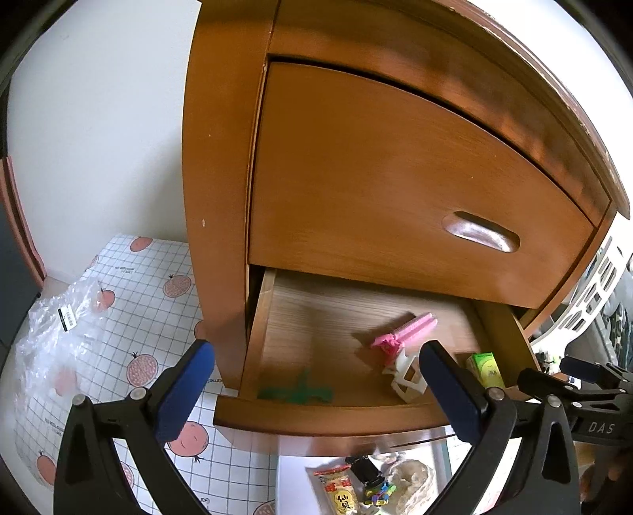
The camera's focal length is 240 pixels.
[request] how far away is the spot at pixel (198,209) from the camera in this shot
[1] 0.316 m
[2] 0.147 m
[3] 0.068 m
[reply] 2
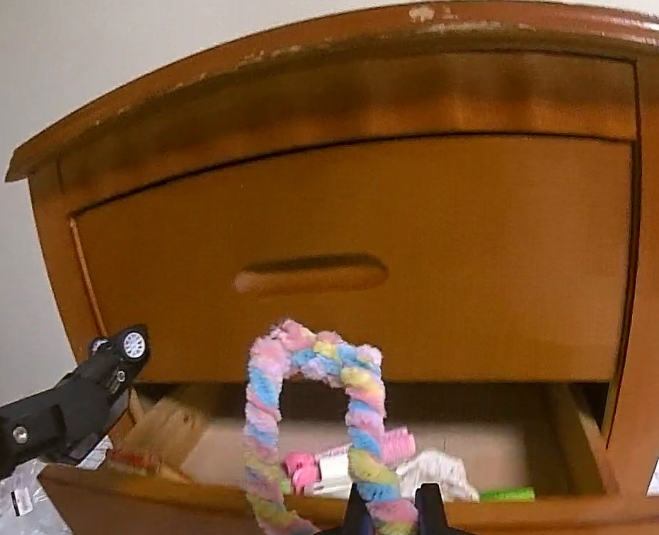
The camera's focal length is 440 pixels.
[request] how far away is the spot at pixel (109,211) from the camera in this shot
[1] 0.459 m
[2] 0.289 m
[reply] 2
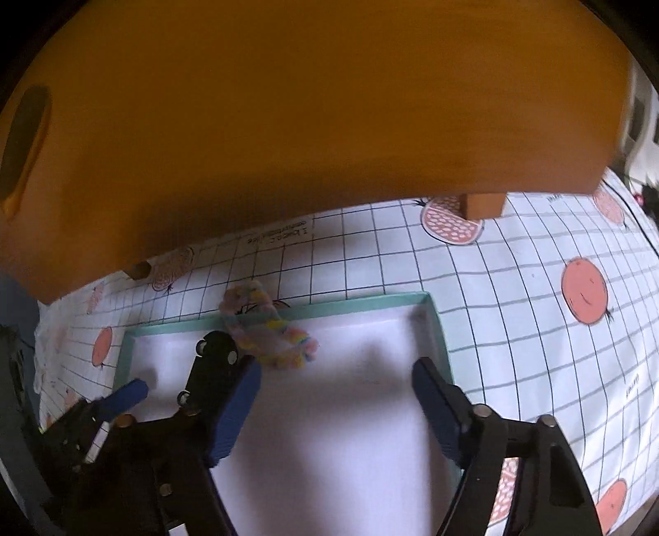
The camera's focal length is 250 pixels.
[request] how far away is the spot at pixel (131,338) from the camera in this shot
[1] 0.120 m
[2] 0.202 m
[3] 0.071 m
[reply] 2
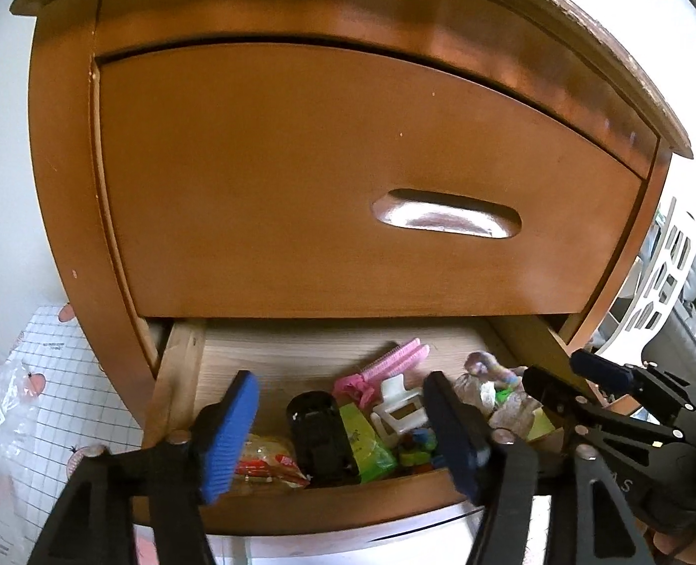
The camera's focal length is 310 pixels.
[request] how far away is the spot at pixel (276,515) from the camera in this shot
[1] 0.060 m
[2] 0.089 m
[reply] 2
